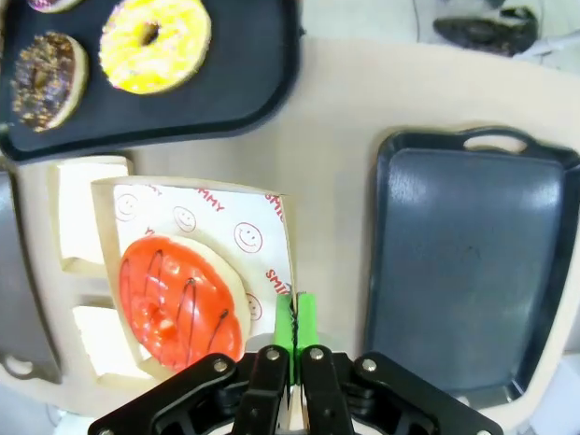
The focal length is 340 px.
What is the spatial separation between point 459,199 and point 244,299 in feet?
0.970

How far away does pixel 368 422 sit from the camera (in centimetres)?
9.2

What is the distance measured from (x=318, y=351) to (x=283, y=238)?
60 mm

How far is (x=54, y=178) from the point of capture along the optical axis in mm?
381

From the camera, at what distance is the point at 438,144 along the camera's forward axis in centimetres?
33.0

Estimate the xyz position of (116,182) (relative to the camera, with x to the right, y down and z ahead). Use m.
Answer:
(-0.098, -0.020, 0.174)

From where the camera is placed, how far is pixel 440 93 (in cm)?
33.3

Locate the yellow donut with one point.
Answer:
(155, 39)

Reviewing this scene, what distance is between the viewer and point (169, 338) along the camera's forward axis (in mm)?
173

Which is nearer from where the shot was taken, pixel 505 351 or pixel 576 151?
pixel 576 151

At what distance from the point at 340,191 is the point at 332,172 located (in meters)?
0.023

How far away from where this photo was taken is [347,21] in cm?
110.3

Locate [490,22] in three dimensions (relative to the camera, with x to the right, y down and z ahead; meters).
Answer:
(0.657, -0.642, 0.838)

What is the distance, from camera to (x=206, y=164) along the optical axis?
1.203 ft

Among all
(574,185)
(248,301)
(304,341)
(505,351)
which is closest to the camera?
(304,341)

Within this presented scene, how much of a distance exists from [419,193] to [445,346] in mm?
217

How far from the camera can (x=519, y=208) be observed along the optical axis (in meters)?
0.352

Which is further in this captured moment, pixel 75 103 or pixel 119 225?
pixel 75 103
